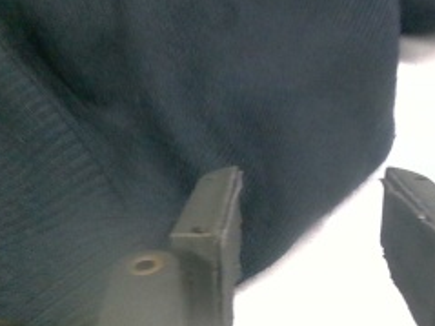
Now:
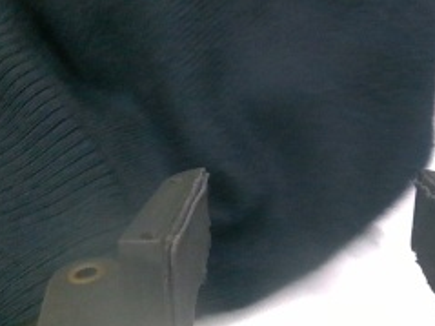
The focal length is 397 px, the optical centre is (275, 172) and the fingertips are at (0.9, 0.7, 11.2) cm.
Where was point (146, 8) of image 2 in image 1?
[133, 22]
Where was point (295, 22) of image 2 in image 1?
[268, 27]
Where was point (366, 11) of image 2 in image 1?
[331, 16]
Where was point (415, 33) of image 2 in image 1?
[375, 34]
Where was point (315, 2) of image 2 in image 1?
[286, 9]
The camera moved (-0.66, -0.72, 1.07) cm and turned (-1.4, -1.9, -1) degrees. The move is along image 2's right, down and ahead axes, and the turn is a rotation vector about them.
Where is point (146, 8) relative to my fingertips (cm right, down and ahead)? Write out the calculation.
In image 1: (133, 22)
Lens distortion: small
Corrected for the turn = (133, 22) rotated by (1.4, 1.9, 1) degrees = (149, 10)
Shift in x = 149 - 146 = 3 px, too small to triangulate
Depth by eye ≈ 14.7 cm
Right of the camera = (x - centre x) × depth / focal length = (146 - 275) × 14.7 / 397 = -4.8 cm
Down from the camera = (y - centre y) × depth / focal length = (8 - 172) × 14.7 / 397 = -6.1 cm
From the fingertips = (right, down, depth) - fingertips = (-4.8, -6.1, 14.7) - (0.9, 0.7, 11.2) = (-5.7, -6.8, 3.5) cm
Between the fingers? no
